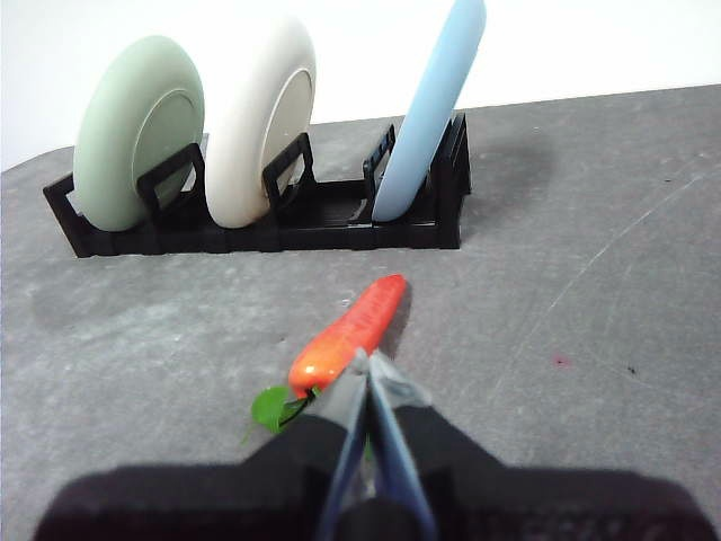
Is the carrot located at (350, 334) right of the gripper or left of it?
left

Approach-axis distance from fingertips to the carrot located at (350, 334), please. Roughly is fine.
15 centimeters

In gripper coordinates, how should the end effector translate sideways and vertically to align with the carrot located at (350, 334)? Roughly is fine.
left 1 centimeter, then down 7 centimeters

